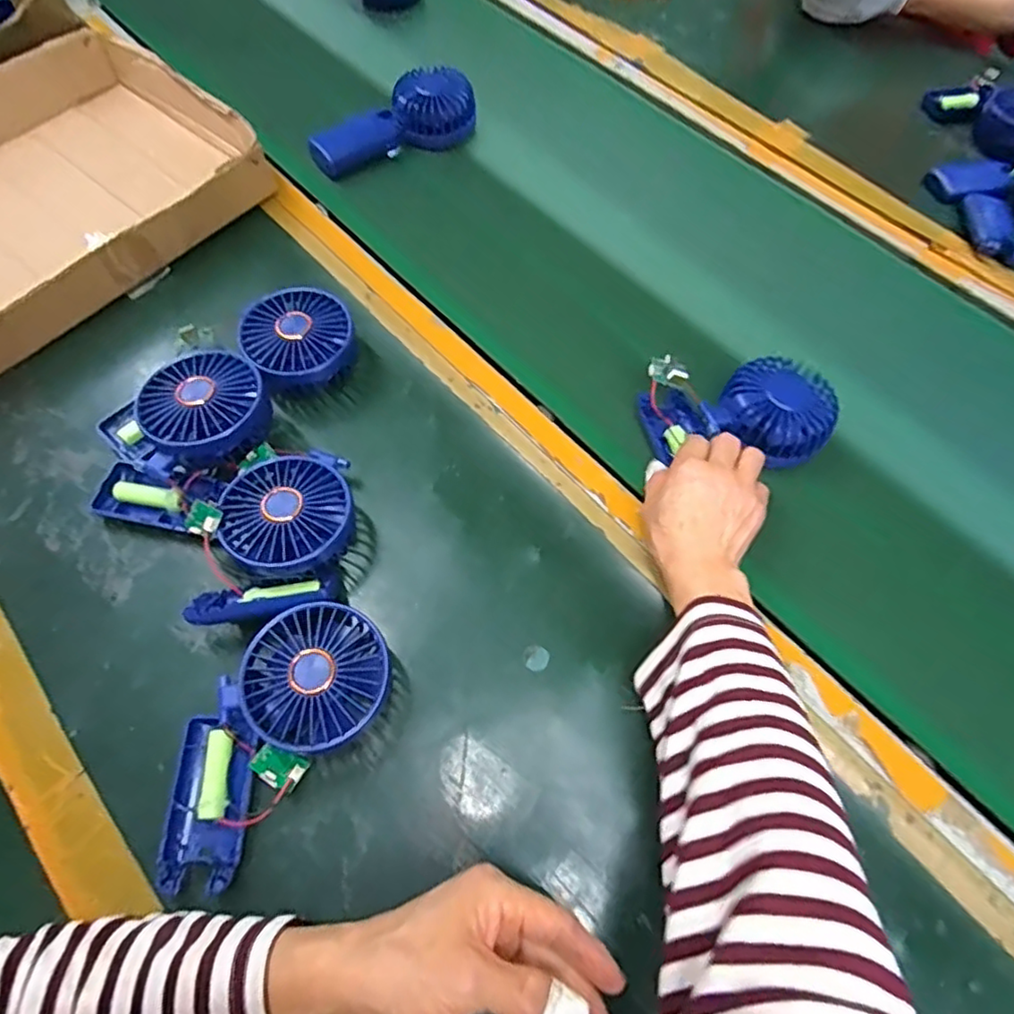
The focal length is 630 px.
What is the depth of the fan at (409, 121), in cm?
64.5
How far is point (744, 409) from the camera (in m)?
0.466
